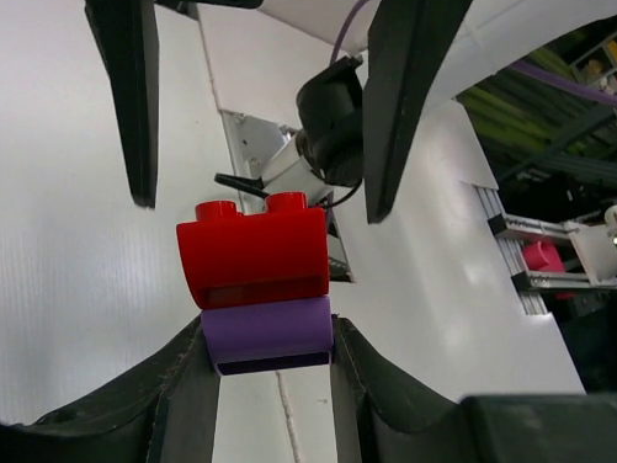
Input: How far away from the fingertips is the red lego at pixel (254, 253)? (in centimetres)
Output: Distance is 4.9 centimetres.
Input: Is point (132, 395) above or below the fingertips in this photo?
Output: Point (132, 395) appears below the fingertips in the photo.
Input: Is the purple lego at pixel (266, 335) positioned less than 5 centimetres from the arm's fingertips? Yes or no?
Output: yes
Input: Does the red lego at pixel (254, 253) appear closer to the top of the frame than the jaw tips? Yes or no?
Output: Yes.
